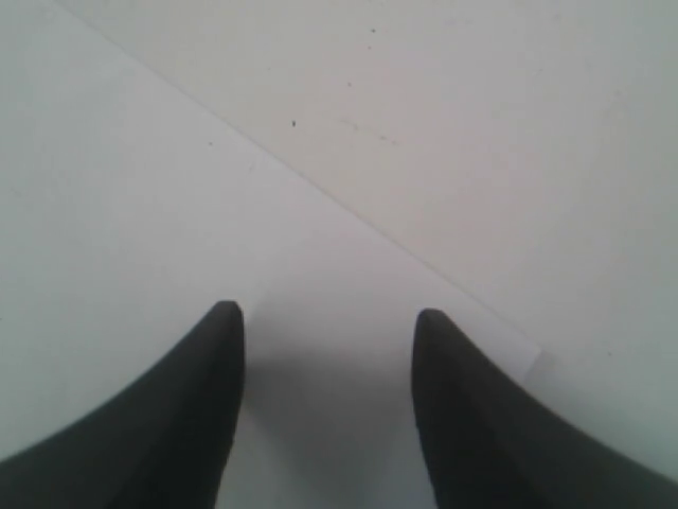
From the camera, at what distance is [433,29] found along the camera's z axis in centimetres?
17.8

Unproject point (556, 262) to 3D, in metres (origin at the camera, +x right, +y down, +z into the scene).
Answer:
(0.062, 0.009, 0.149)

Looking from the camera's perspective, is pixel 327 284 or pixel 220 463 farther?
pixel 327 284

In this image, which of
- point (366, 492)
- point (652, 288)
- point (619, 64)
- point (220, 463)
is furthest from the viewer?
point (619, 64)

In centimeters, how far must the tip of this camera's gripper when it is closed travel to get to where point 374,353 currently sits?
1.9

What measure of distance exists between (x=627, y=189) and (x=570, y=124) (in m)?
0.026

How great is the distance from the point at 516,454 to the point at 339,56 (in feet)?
0.448

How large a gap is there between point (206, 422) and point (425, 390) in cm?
4.5

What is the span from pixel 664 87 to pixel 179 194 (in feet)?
0.526

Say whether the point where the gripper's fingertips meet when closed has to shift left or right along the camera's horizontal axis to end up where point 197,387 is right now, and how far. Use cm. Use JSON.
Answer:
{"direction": "left", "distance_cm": 2.2}

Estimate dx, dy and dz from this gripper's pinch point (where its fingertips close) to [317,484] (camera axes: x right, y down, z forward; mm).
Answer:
(-4, 27, 4)

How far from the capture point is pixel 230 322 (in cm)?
10.5

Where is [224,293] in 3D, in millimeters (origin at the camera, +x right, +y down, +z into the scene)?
(-30, 16, 140)

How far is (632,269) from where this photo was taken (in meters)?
0.149

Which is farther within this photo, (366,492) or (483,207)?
(483,207)

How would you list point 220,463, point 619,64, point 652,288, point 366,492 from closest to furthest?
point 220,463
point 366,492
point 652,288
point 619,64

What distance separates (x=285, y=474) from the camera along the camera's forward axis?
12.4 cm

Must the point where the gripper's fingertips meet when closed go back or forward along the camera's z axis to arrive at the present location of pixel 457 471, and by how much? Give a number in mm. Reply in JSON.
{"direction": "back", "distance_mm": 32}

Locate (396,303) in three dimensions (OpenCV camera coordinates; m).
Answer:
(0.016, 0.019, 0.141)

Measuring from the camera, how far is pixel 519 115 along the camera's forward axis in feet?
0.548

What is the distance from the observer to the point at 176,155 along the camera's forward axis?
0.507ft

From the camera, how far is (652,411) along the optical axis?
13.5cm

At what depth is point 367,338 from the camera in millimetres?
137

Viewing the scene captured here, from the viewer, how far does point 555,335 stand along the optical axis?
0.141 m

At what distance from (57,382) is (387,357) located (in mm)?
82
